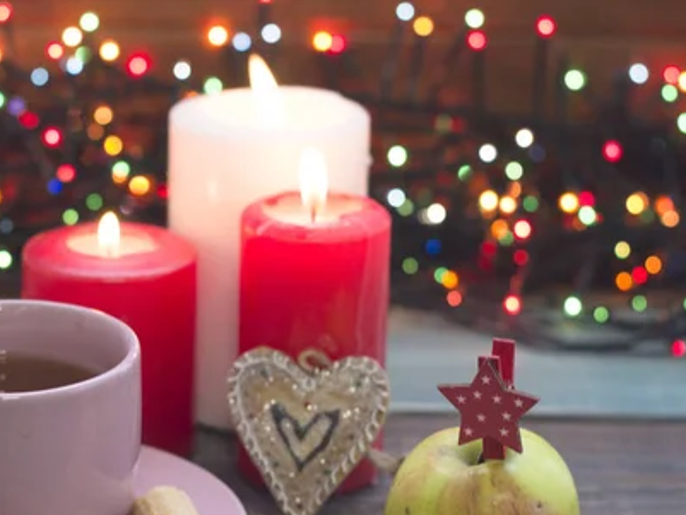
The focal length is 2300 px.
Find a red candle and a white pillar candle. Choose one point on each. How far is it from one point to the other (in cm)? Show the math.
Red candle: pixel (317, 281), depth ≈ 81.8 cm
White pillar candle: pixel (238, 177), depth ≈ 86.7 cm
Difference across the image ≈ 4.9 cm
Depth difference = 86.7 - 81.8 = 4.9 cm
Total distance = sqrt(difference across the image^2 + depth difference^2) = sqrt(4.9^2 + 4.9^2) = 6.9 cm
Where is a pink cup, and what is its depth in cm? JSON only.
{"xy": [0, 438], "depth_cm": 70.5}
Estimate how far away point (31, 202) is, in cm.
111.3
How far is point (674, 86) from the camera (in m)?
1.079
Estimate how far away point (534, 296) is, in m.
1.083
